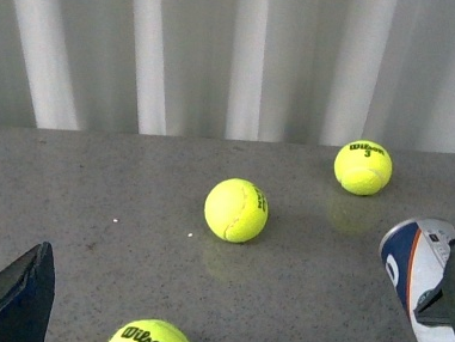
Quick check: the Wilson ball at pixel x=234, y=205 wider than 40 mm?
Yes.
